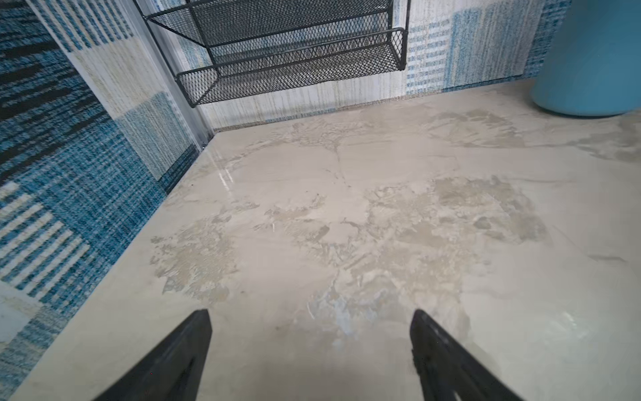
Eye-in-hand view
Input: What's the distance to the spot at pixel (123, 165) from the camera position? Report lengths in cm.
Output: 34.8 cm.
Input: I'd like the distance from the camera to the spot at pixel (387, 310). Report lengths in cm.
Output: 16.0 cm.
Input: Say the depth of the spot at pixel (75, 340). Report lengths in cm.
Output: 19.6 cm.
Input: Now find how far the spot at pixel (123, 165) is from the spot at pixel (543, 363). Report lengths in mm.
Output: 491 mm.
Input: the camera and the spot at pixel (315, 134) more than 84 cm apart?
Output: No.
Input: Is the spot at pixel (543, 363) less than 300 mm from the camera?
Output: Yes.
